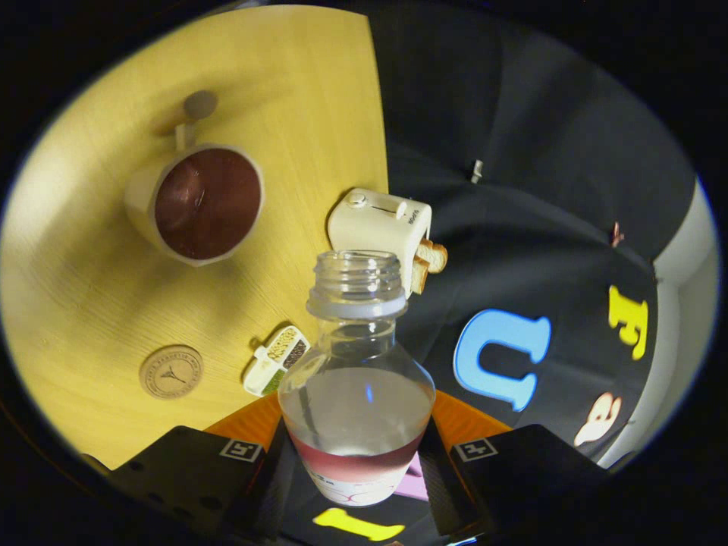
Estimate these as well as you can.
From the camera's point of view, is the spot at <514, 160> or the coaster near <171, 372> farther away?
spot at <514, 160>
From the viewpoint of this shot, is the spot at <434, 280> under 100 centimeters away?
Yes
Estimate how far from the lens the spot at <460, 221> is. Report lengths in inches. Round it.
33
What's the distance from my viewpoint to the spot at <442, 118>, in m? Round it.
0.72
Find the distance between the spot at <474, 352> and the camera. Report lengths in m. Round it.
0.60
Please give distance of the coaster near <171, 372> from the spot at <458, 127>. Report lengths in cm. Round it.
109
